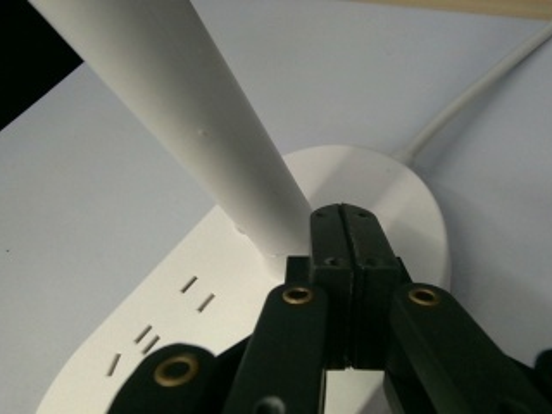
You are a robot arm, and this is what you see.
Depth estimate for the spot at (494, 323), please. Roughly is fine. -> ~12 centimetres.
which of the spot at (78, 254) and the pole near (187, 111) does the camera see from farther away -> The spot at (78, 254).
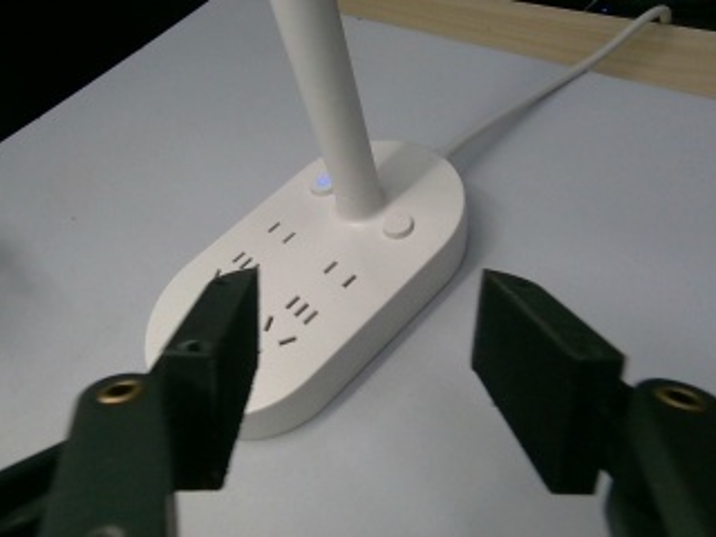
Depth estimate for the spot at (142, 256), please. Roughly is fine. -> ~30 centimetres.
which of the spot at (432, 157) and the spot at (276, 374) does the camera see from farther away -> The spot at (432, 157).
